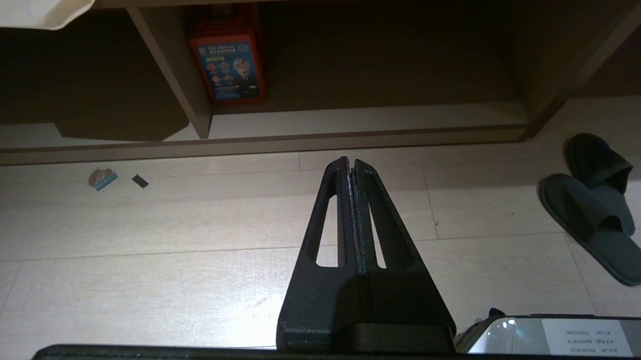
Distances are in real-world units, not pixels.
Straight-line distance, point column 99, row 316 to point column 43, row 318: 117 mm.
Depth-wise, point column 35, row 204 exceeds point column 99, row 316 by 123 mm.
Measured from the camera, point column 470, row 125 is 790 mm away.
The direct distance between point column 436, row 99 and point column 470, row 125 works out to 109 mm.
